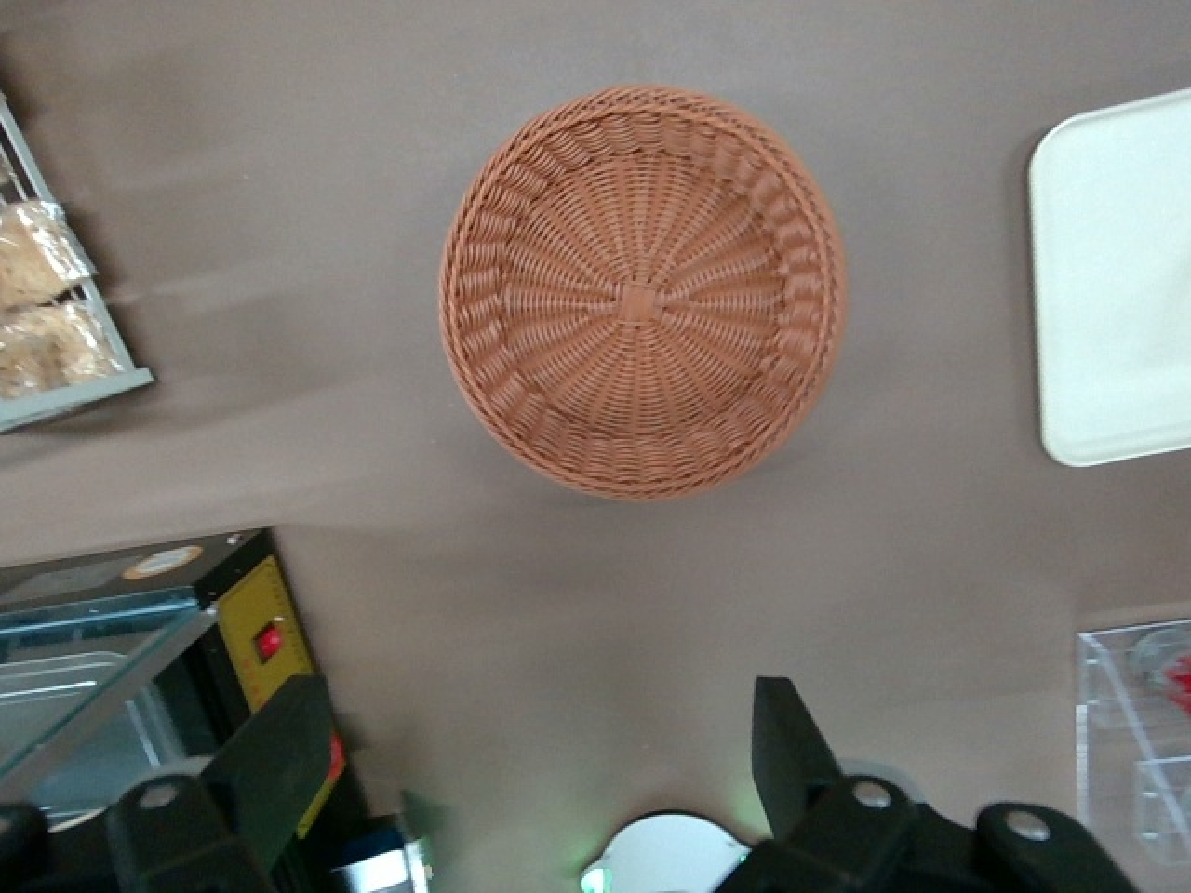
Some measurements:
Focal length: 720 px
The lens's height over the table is 587 millimetres.
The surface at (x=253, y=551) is 37 millimetres above the table.
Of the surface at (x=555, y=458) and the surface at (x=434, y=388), the surface at (x=434, y=388) is lower.
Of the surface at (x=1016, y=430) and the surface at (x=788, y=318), the surface at (x=1016, y=430) is lower.
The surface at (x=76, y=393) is 63 millimetres above the table.
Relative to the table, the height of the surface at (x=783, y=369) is 35 millimetres.
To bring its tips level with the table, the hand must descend 447 millimetres.
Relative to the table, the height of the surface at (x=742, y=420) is 32 millimetres.
